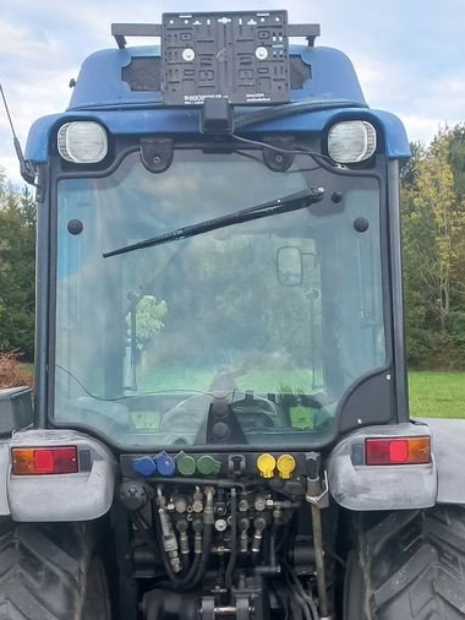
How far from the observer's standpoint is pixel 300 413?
3.35 meters

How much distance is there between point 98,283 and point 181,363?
38cm

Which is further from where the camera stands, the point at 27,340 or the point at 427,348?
the point at 427,348

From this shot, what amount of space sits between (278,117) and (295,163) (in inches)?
6.2

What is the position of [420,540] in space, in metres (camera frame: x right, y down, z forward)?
(0.55, 0.67, 2.92)

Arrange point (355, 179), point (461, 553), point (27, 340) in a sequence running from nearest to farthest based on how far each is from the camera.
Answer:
1. point (461, 553)
2. point (355, 179)
3. point (27, 340)

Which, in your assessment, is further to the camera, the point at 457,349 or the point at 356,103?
the point at 457,349

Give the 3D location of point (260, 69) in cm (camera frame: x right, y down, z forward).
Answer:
(9, -75, 335)

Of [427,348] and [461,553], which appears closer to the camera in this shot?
[461,553]

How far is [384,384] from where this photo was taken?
335 cm

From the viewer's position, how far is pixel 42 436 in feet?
10.2

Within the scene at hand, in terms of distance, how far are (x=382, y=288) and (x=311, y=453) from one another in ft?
2.02

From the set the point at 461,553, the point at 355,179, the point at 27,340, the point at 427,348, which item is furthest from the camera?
the point at 427,348

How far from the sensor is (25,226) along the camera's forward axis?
43.5m

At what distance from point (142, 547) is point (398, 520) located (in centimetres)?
92

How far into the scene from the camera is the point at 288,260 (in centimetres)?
346

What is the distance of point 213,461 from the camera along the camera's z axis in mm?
3122

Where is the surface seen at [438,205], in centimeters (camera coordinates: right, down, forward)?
(1055, -527, 5322)

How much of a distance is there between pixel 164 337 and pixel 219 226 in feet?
1.35

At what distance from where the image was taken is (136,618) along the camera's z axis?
3.52 metres

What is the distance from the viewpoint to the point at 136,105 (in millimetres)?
3517

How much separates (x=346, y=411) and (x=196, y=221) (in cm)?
80

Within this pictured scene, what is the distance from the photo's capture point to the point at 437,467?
118 inches
